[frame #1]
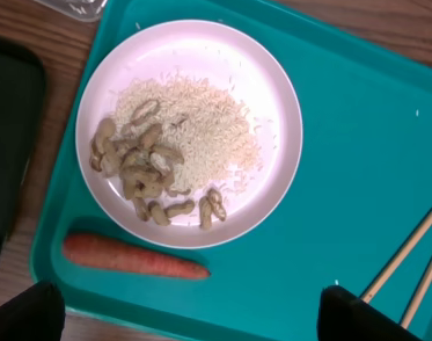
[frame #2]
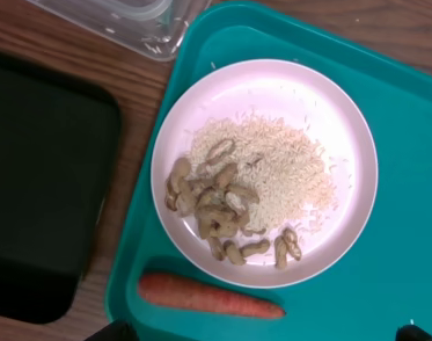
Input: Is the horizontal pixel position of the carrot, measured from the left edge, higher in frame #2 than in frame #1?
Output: Yes
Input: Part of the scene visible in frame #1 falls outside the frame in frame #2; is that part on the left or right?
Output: Right
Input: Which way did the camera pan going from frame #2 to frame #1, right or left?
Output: Right
